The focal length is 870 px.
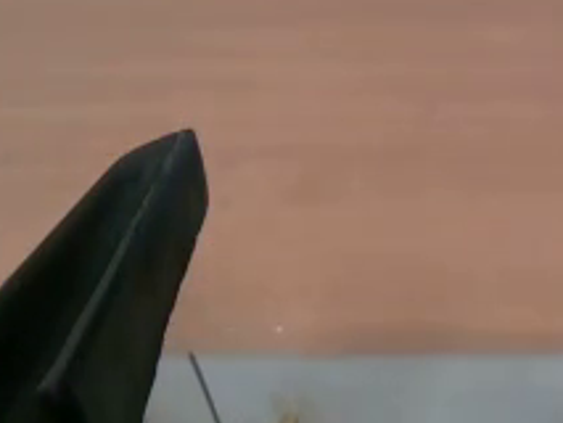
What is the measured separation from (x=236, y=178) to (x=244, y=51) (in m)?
0.118

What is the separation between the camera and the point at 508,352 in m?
0.363

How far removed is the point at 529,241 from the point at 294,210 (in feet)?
0.391

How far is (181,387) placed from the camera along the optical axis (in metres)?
0.414

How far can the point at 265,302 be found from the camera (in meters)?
0.399

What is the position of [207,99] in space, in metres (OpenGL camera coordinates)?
(-0.039, 0.066, -0.515)

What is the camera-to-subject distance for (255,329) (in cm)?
38.9

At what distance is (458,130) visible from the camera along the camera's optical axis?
0.460 metres

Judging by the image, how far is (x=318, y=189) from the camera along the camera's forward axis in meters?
0.446

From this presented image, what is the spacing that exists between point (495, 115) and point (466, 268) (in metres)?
0.114

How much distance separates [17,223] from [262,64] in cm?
16.7

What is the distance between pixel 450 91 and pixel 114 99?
19.7 centimetres

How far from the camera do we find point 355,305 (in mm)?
388

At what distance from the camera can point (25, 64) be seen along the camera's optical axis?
0.568 metres

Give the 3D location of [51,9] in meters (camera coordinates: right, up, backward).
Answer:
(-0.149, 0.137, -0.613)

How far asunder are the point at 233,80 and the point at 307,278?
16.7 cm

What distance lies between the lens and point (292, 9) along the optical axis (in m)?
0.573

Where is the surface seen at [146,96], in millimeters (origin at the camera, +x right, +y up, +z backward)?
(-75, 68, -526)
